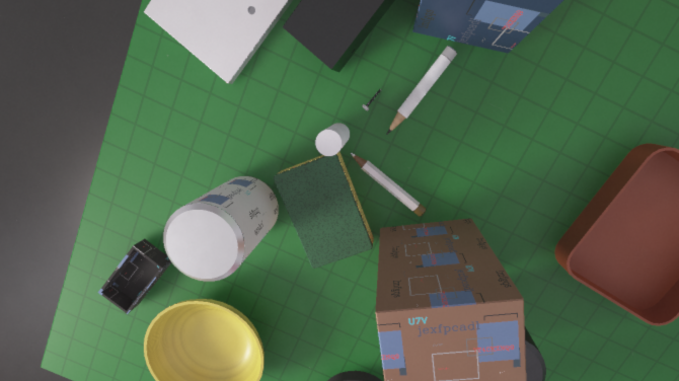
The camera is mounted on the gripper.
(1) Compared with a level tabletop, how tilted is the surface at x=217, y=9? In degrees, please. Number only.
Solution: 0
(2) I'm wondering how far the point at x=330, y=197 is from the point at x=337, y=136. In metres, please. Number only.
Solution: 0.082
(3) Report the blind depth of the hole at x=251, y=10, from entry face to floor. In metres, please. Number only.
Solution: 0.005
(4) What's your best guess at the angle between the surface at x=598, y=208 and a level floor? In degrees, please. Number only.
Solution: 89
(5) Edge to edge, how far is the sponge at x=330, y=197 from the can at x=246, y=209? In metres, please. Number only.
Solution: 0.013
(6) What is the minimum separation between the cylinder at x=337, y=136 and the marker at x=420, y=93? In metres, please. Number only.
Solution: 0.036
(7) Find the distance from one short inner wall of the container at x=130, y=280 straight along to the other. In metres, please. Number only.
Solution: 0.067
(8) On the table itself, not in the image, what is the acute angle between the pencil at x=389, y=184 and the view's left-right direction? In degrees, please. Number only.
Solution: 39
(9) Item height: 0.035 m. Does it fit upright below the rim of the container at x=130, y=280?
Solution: No.
